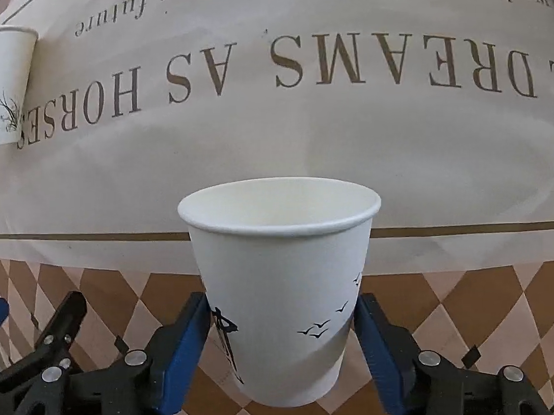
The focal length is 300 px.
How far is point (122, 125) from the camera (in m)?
0.157
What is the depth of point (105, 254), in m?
0.176
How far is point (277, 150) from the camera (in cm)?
14.7
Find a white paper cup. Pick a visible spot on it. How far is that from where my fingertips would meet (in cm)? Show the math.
Where the fingertips would meet: pixel (283, 304), depth: about 12.9 cm
White paper cup: pixel (279, 247), depth: about 7.8 cm
Forward = object depth - fingertip depth = 7.8 - 12.9 = -5.1 cm
Right of the fingertips: about -0.2 cm
Down from the fingertips: about -3.0 cm
Distance = sqrt(forward^2 + right^2 + down^2) = sqrt((-5.1)^2 + (-0.2)^2 + (-3.0)^2) = 5.9 cm
